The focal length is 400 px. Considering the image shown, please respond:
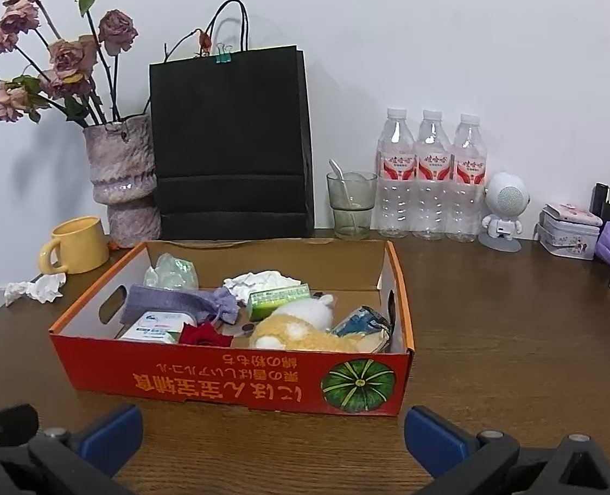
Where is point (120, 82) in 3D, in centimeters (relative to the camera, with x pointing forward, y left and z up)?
(69.8, 35.4, 34.3)

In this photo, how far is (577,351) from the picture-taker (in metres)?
0.388

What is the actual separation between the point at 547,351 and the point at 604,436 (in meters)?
0.136

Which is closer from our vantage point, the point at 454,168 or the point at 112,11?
the point at 112,11

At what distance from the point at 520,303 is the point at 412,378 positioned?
0.234 metres

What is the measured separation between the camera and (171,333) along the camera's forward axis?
14.48 inches

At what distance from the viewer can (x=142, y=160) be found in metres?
0.660

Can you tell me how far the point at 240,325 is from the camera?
0.454m

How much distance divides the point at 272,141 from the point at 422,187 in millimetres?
261

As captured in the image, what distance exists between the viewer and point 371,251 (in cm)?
50.1

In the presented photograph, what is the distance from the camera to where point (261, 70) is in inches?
22.42

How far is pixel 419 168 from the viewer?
2.153 feet

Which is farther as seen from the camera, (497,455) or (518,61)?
(518,61)

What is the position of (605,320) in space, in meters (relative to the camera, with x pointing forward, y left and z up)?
(0.444, -0.424, -0.081)

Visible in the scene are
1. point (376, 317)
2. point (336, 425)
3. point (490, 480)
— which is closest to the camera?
point (490, 480)

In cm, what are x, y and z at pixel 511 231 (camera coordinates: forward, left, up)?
(66.8, -37.4, 4.1)

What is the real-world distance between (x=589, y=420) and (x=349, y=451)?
0.239 metres

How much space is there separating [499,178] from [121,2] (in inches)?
30.44

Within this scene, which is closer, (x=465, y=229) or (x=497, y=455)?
(x=497, y=455)

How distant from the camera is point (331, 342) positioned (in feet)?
1.102

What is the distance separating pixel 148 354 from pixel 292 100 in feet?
1.378

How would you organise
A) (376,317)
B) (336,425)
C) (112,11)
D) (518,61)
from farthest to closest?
1. (518,61)
2. (112,11)
3. (376,317)
4. (336,425)

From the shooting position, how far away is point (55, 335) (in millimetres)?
321
